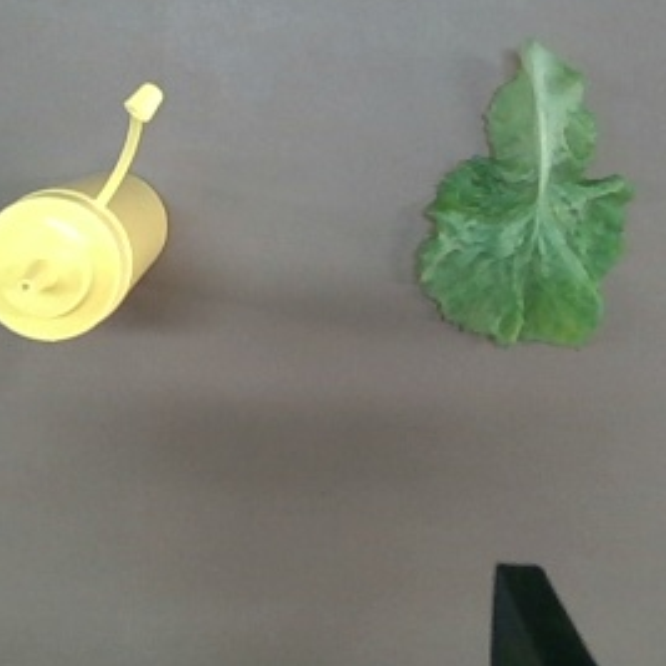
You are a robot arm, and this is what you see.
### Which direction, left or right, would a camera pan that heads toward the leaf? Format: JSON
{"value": "right"}

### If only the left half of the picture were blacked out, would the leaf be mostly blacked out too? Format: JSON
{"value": "no"}

